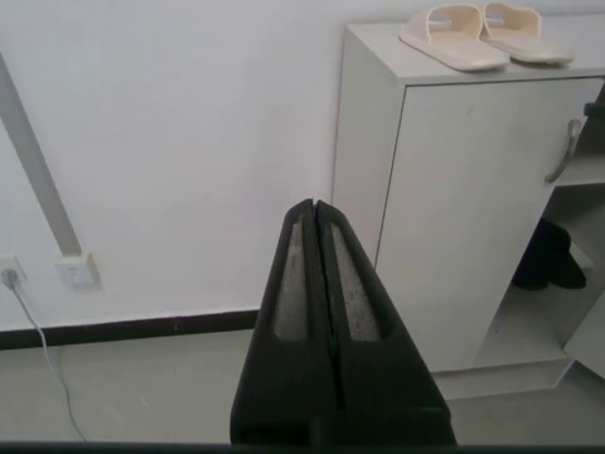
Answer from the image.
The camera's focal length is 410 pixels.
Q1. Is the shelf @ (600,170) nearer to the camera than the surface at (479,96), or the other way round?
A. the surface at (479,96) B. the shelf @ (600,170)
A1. A

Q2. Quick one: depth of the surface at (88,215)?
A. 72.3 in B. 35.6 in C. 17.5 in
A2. B

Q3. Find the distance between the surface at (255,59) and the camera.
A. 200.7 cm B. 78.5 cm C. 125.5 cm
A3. B

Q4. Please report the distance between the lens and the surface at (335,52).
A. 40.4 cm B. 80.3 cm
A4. B

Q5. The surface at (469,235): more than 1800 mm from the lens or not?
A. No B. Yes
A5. A

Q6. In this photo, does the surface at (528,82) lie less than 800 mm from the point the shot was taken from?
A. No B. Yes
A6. B

